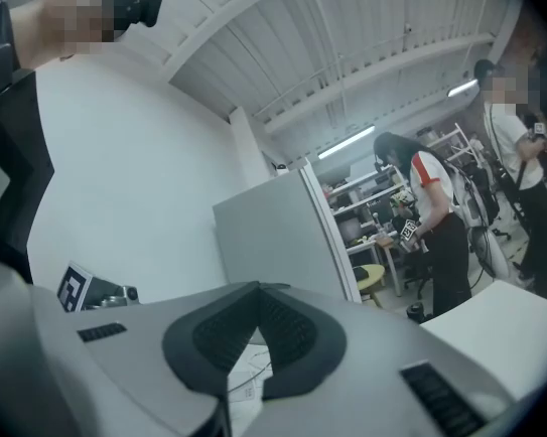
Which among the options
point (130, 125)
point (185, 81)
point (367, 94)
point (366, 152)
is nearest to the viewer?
point (130, 125)

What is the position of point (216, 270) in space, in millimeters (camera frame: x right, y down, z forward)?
(-316, 296, 799)

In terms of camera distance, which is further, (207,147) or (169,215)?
(207,147)

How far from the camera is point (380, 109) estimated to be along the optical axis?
2362 millimetres

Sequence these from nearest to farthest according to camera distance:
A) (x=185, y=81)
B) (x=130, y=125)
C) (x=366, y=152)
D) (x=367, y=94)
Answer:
(x=130, y=125)
(x=185, y=81)
(x=367, y=94)
(x=366, y=152)

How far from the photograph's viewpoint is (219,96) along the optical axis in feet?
4.581

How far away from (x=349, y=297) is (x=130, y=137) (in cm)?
129.1

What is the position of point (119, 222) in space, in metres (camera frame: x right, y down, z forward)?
(-0.610, 0.026, 0.435)

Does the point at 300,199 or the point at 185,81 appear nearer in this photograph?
the point at 300,199

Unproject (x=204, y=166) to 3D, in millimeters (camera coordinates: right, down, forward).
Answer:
(-503, -382, 1014)

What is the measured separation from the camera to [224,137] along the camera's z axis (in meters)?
1.415

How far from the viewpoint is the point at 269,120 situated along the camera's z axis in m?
2.055

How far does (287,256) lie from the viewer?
0.656 meters

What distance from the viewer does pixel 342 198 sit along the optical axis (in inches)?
127.37

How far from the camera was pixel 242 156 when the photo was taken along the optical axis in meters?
1.526

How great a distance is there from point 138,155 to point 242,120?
4.479ft

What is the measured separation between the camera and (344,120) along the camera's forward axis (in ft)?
8.162

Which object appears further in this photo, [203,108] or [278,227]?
[203,108]

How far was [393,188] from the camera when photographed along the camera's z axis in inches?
98.67

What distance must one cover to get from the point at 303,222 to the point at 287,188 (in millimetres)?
167

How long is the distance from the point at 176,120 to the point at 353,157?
143.27 inches

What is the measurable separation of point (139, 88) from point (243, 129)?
1128mm

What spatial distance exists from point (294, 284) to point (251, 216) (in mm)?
362
